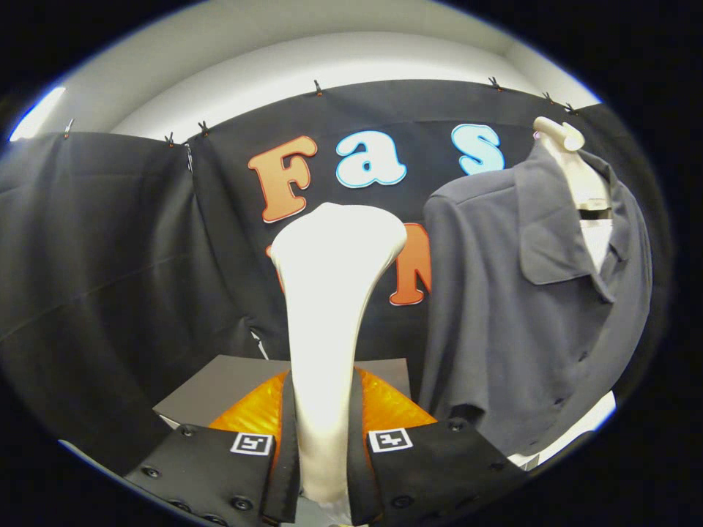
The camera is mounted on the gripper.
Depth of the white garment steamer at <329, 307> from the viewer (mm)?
About 116 millimeters

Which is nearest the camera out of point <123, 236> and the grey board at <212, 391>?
The grey board at <212, 391>

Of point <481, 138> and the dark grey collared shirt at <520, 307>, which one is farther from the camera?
Point <481, 138>

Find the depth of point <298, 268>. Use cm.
About 12.2 centimeters

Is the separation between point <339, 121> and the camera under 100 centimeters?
Yes

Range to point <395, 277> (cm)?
About 82.0 centimeters

